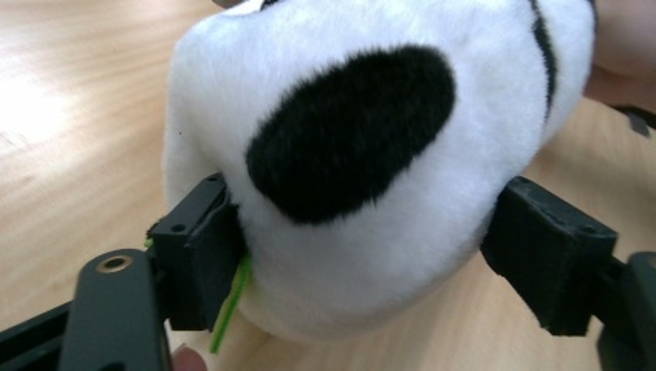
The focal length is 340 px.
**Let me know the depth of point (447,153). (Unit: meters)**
0.080 meters

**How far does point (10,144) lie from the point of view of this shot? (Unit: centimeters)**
16.9 centimeters

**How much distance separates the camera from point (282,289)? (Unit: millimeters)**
106 millimeters

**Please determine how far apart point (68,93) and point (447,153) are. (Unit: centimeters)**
22.7 centimeters

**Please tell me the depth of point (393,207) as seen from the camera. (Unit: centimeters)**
7.8 centimeters

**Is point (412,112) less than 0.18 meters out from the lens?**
yes

